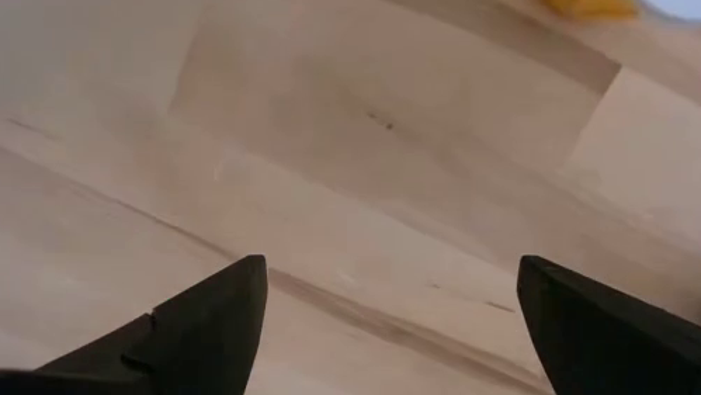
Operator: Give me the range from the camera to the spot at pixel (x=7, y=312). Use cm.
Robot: Approx. 22.3cm
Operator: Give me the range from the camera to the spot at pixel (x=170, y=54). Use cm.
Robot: Approx. 18.1cm
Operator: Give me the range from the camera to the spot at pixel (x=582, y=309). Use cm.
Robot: Approx. 8.2cm
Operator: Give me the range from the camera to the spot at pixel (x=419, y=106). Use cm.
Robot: Approx. 18.0cm
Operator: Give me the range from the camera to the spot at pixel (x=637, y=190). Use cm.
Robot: Approx. 18.3cm
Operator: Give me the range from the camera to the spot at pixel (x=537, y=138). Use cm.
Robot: Approx. 18.0cm
